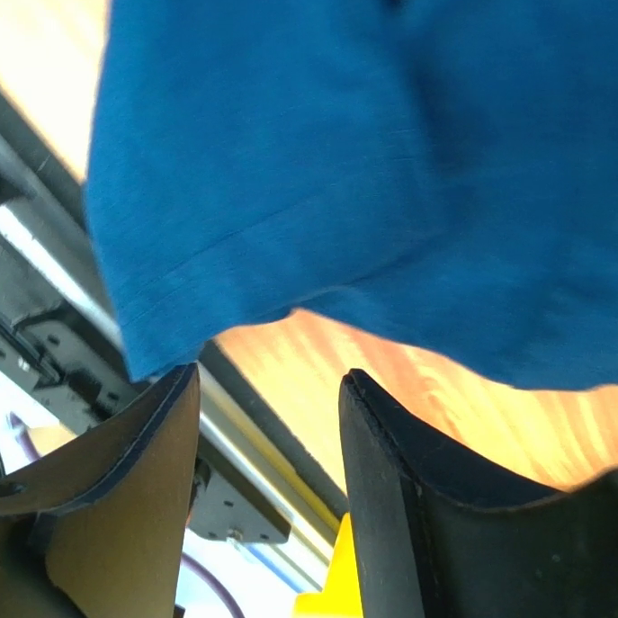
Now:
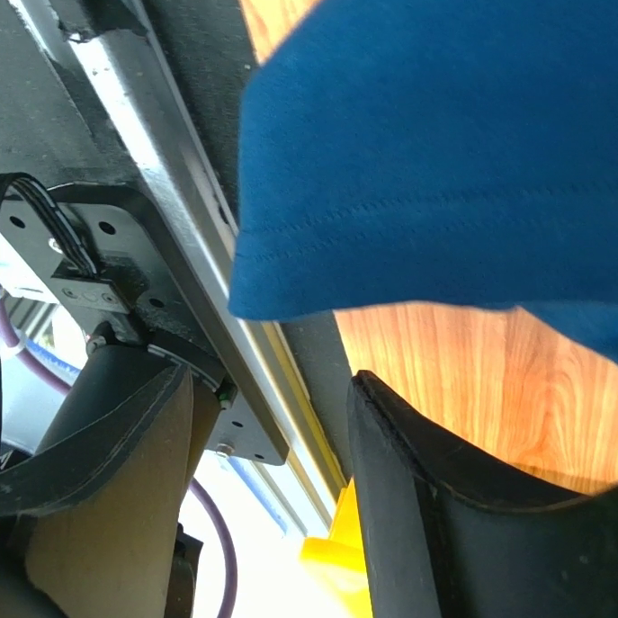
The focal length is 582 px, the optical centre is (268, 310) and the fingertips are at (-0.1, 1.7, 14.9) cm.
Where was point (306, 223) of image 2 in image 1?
[140, 292]
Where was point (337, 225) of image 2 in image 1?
[158, 288]
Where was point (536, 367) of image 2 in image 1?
[407, 378]
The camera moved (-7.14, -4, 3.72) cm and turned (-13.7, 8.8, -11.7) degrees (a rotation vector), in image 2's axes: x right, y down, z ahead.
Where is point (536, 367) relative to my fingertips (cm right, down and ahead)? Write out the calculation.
In image 1: (407, 378)
Lens distortion: small
With the camera's turn undone = (407, 378) rotated by (13.7, -8.8, 11.7) degrees = (313, 256)
Shift in x = 313 - 536 = -223 px
Pixels from centre = 313 - 268 = 45 px
Depth = (focal length · move right - pixels from centre · move ahead) / shift = (582 · (-7.14) - 45 · 3.72) / (-223) = (-4155.48 - 167.4) / (-223) = -4322.88 / (-223) = 19.4 cm
Right of the camera = (x - centre x) · depth / focal length = (536 - 268) · 19.4 / 582 = 8.9 cm
Down from the camera = (y - centre y) · depth / focal length = (367 - 310) · 19.4 / 582 = 1.9 cm
Offset = (right, down, depth) - fingertips = (8.9, 1.9, 19.4) - (-0.1, 1.7, 14.9) = (9.0, 0.2, 4.5) cm
Would closing now pinch that exact spot? no
